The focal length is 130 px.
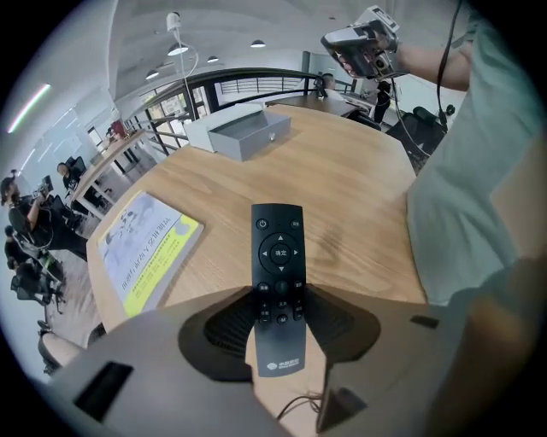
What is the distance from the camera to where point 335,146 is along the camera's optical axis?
36.0 cm

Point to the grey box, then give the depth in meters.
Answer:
[241,132], 0.389 meters

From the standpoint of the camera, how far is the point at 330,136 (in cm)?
39.9

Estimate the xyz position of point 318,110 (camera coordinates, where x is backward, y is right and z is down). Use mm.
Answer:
(-665, 278, -720)

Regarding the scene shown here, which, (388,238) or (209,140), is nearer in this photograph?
(388,238)

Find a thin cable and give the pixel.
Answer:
(297, 399)

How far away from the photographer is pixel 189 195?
24.6 cm

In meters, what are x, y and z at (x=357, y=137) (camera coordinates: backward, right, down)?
(-0.418, 0.333, -0.338)

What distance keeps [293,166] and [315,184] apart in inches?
2.94

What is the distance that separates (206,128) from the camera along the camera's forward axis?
275mm

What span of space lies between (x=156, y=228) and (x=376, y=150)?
672 millimetres

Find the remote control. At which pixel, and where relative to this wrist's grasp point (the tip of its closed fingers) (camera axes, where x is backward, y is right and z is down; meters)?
(278, 248), offset (0.018, -0.006, -0.033)

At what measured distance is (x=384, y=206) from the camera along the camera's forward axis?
23.0 cm

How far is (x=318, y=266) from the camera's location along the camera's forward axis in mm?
171

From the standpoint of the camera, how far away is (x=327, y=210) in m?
0.223

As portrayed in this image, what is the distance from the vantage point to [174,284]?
0.152m

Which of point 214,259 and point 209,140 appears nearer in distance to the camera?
point 214,259

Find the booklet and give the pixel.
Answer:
(146,248)

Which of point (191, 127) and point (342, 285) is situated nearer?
point (342, 285)

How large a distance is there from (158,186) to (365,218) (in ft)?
1.610

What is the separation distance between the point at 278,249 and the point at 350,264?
14.3 centimetres
